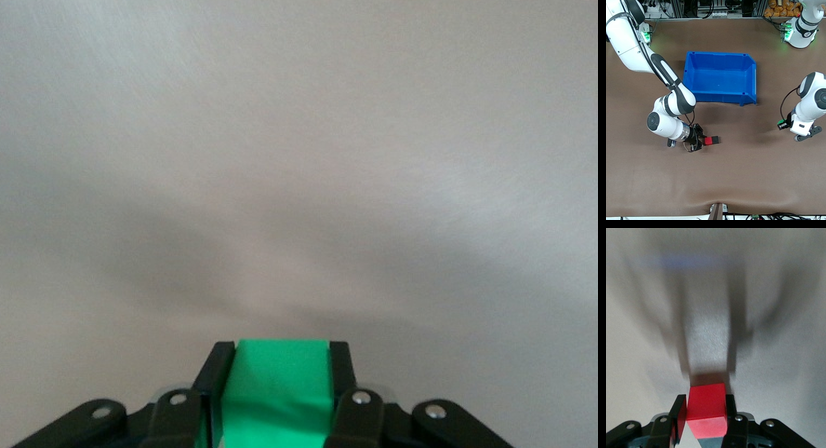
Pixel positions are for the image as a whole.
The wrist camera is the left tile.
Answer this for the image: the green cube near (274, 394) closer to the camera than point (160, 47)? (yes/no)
Yes.
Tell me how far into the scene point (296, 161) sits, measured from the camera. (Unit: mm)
I'd estimate 225 millimeters.
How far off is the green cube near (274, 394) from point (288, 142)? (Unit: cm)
The distance is about 13.6 centimeters.
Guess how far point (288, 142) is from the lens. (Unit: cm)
Its depth is about 22.3 centimeters.
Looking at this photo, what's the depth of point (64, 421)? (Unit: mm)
Its depth is about 106 millimeters.
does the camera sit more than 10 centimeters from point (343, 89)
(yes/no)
Yes.
